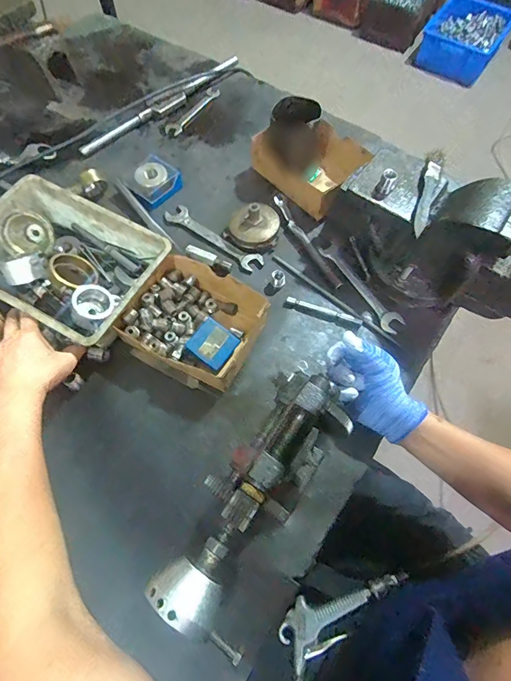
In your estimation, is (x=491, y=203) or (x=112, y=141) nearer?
(x=491, y=203)

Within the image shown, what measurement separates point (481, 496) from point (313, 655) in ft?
0.935

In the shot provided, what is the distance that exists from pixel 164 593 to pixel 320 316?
0.382 meters

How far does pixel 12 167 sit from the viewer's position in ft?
2.027

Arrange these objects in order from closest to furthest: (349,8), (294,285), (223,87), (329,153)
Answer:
1. (294,285)
2. (329,153)
3. (223,87)
4. (349,8)

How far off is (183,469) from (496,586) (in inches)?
17.18

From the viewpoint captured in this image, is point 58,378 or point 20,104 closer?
point 58,378

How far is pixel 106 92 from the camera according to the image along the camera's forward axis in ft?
2.419

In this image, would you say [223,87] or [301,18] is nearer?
[223,87]

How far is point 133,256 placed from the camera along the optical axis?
21.66 inches

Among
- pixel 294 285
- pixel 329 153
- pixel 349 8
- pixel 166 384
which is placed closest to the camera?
pixel 166 384

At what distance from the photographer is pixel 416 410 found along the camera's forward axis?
0.427m

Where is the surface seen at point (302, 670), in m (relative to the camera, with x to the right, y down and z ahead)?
(0.058, 0.403, 0.470)

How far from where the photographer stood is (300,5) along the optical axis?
2023mm

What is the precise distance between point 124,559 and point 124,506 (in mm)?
52

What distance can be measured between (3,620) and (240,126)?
73.4 centimetres

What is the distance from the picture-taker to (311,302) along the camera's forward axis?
54.3 cm

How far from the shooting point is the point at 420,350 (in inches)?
20.92

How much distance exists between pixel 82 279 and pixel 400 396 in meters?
0.439

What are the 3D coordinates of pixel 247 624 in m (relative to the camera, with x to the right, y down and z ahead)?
(-0.008, 0.291, 0.394)

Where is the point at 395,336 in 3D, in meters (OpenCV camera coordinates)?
(0.192, -0.005, 0.527)

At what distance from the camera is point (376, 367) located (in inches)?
16.49

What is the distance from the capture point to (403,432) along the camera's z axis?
1.412 feet
